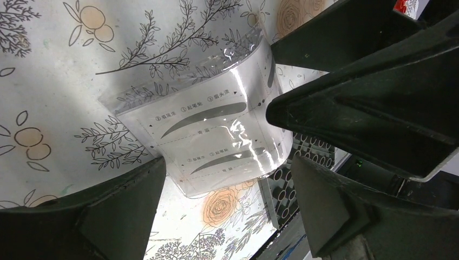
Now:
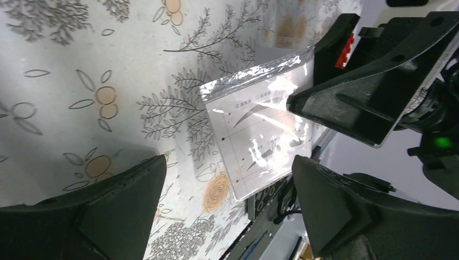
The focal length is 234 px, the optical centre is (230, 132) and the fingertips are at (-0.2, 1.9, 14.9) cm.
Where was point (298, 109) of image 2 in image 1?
[275, 120]
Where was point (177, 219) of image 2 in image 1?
[169, 239]
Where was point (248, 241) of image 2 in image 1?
[281, 246]
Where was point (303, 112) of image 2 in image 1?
[284, 124]
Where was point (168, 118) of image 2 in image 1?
[125, 144]
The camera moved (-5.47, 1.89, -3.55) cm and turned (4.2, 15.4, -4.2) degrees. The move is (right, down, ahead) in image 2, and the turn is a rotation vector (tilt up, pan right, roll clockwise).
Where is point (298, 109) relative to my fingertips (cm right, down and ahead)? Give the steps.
Same point in image 1: (275, 120)
Lens distortion: small
With the camera's turn undone = (275, 120) rotated by (-4.2, -15.4, 4.2) degrees = (212, 138)
Parallax in x = 212 - 298 = -86 px
Pixels from centre = 212 - 230 = -18 px
Depth = (focal length * move right - pixels from centre * move ahead) / parallax = (234 * (-5.47) - (-18) * (-3.55)) / (-86) = (-1279.98 - 63.9) / (-86) = -1343.88 / (-86) = 15.6 cm
Right of the camera = (x - centre x) * depth / focal length = (298 - 230) * 15.6 / 234 = 4.5 cm
Down from the camera = (y - centre y) * depth / focal length = (109 - 132) * 15.6 / 234 = -1.5 cm
Offset = (right, down, depth) - fingertips = (4.5, -1.5, 15.6) - (-0.2, 1.9, 14.9) = (4.7, -3.4, 0.7) cm
Between the fingers? no
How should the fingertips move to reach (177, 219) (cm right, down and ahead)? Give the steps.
Same point in image 1: (169, 239)
Lens distortion: small
With the camera's turn undone = (169, 239) rotated by (-4.2, -15.4, 4.2) degrees = (80, 268)
Parallax in x = 80 - 177 = -97 px
Pixels from centre = 80 - 230 = -150 px
Depth = (focal length * move right - pixels from centre * move ahead) / parallax = (234 * (-5.47) - (-150) * (-3.55)) / (-97) = (-1279.98 - 532.5) / (-97) = -1812.48 / (-97) = 18.7 cm
Right of the camera = (x - centre x) * depth / focal length = (177 - 230) * 18.7 / 234 = -4.2 cm
Down from the camera = (y - centre y) * depth / focal length = (219 - 132) * 18.7 / 234 = 7.0 cm
Offset = (right, down, depth) - fingertips = (-4.2, 7.0, 18.7) - (-0.2, 1.9, 14.9) = (-4.0, 5.1, 3.8) cm
Between the fingers? no
